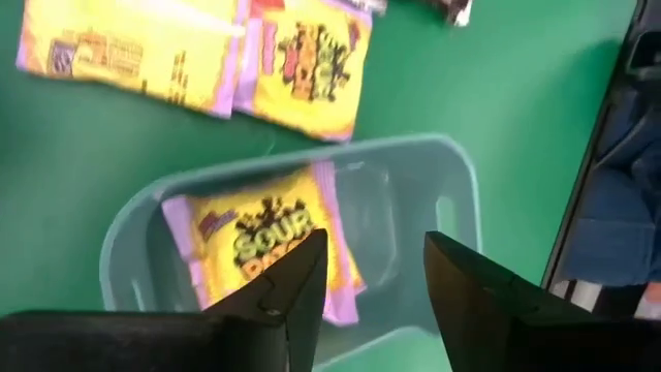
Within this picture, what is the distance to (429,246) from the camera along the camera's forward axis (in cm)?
9.8

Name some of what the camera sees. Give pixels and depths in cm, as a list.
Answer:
- small teal tray (454, 196): 17.7 cm

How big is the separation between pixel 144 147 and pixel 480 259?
0.148 meters

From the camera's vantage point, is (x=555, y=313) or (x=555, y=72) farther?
(x=555, y=72)

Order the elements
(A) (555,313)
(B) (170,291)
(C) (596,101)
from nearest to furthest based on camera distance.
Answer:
(A) (555,313) < (B) (170,291) < (C) (596,101)

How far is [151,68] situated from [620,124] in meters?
0.388

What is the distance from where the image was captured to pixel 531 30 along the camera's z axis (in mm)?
258

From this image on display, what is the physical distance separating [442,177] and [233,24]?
0.130m

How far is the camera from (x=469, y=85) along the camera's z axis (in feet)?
0.773

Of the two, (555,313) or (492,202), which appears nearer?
(555,313)

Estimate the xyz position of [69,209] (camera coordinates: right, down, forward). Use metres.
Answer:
(-0.114, 0.009, 0.143)

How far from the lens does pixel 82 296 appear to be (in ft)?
0.487

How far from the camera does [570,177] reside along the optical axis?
299mm

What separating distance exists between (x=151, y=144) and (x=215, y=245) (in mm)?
57

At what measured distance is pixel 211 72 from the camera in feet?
0.505

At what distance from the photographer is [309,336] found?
0.252ft

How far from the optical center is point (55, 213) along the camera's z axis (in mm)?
141

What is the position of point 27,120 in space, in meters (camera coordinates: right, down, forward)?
(-0.125, -0.028, 0.135)
